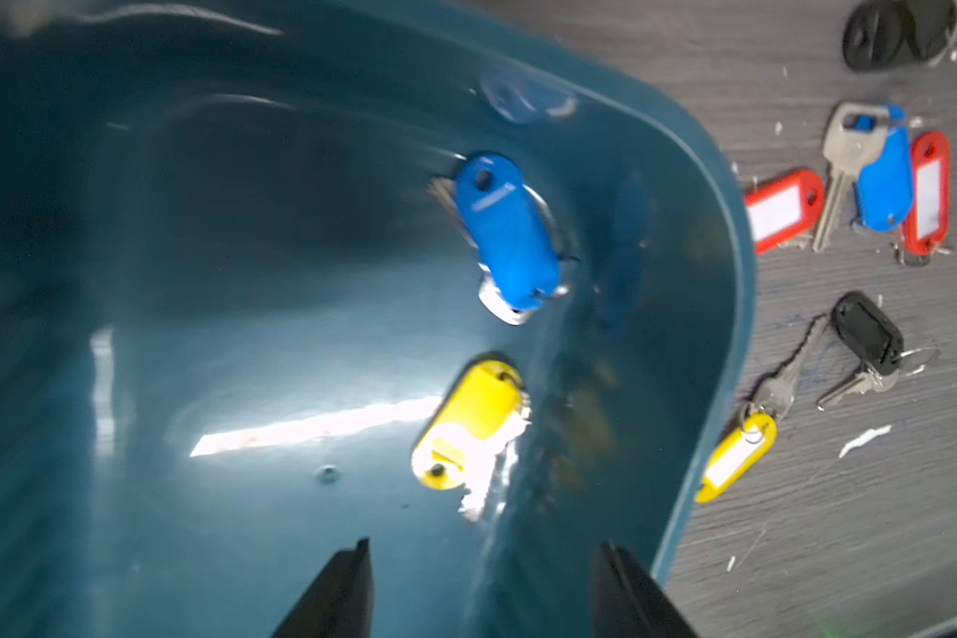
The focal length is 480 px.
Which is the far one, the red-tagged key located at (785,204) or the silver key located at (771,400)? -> the silver key
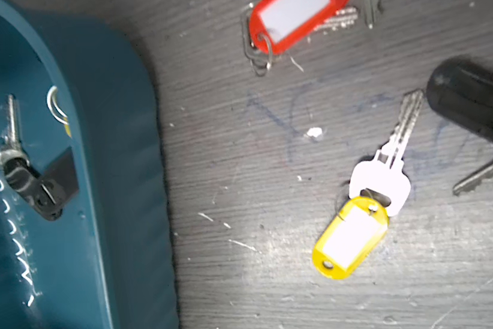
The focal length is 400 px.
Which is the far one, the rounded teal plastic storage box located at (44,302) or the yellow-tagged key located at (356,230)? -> the rounded teal plastic storage box
